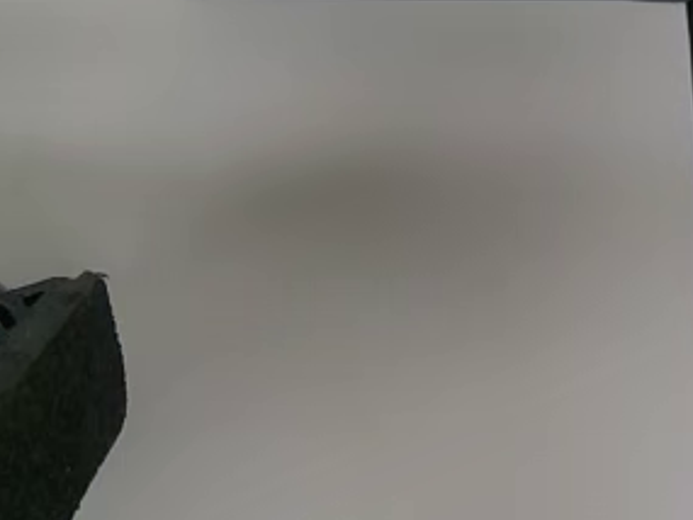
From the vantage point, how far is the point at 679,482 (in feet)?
1.341

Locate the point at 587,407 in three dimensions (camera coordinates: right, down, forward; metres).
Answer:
(0.110, 0.068, 0.429)

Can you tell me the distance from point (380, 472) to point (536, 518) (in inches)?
2.83

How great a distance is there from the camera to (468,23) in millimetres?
523

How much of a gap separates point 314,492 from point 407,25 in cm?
25.5

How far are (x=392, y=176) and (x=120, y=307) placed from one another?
0.146 m

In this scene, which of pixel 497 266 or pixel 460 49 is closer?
pixel 497 266

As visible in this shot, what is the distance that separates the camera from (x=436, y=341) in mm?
453

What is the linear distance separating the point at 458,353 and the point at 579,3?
21.4cm

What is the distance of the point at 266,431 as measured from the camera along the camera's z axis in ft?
1.469

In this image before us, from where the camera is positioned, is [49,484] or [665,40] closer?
[49,484]

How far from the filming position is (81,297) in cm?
11.1

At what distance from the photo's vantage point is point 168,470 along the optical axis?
44.8 centimetres

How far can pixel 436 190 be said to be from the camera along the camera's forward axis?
1.588 feet

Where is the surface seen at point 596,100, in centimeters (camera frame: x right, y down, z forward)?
(13.2, -8.4, 49.2)

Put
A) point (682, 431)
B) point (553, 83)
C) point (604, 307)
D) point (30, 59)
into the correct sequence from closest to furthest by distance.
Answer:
point (682, 431) → point (604, 307) → point (553, 83) → point (30, 59)

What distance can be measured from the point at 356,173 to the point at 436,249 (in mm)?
60

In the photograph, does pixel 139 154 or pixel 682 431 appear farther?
pixel 139 154

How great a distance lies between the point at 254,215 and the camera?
493 millimetres

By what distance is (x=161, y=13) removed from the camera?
0.553 metres

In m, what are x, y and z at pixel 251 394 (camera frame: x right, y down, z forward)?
(-0.042, 0.062, 0.456)

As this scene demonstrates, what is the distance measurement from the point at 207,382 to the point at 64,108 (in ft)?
0.583

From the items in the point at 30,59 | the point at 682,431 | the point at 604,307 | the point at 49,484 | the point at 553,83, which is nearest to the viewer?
the point at 49,484
